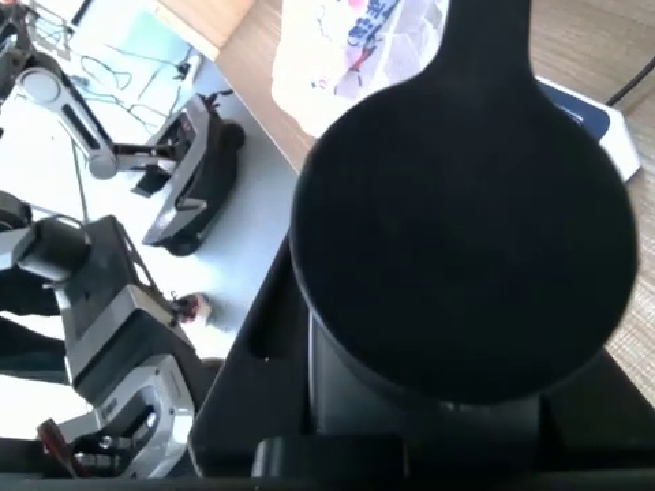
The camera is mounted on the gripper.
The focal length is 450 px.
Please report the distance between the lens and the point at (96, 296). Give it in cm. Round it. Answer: 65 centimeters.
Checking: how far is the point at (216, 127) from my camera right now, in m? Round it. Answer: 1.80 meters.
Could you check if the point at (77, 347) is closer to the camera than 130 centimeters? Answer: Yes.
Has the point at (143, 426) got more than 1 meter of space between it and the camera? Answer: No.
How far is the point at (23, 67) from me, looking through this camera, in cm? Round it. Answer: 135 centimeters.
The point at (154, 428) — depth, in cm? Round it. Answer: 50 centimeters.
